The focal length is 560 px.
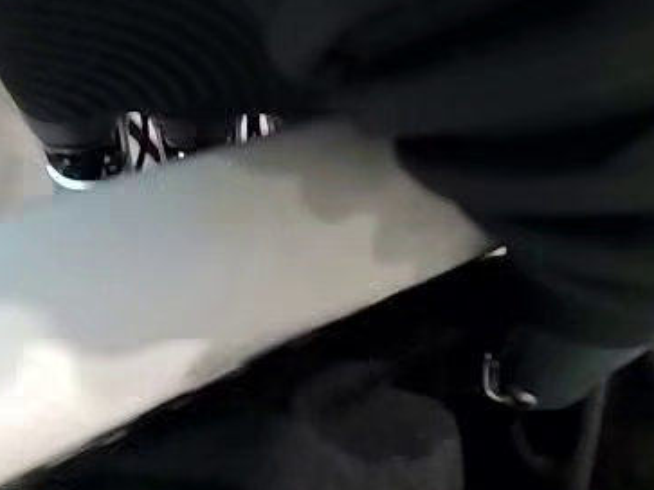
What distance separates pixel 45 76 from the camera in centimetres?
7.6

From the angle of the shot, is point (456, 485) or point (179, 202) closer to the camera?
point (179, 202)

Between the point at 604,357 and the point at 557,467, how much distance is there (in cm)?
3.9

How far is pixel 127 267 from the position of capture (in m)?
0.064

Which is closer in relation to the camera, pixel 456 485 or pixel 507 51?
pixel 507 51

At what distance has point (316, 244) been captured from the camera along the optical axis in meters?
0.074

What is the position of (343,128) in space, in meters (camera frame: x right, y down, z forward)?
(0.002, -0.015, 0.080)

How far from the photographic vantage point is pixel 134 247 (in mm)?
65

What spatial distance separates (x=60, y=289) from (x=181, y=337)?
1.5cm

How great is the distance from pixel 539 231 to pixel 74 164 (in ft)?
0.276

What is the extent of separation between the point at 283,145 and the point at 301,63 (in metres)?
0.014

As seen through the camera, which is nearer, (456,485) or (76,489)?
(76,489)

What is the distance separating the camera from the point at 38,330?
59 mm

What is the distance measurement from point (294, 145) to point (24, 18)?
0.114 feet

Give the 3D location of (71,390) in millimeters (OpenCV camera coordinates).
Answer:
(-29, 16, 60)

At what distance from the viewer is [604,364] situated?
9.5 centimetres

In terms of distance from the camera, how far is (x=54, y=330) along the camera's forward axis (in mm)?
60

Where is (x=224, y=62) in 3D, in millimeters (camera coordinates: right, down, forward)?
(-13, -22, 72)

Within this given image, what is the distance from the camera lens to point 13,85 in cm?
8.0

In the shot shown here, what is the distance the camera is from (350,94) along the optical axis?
6.6 cm
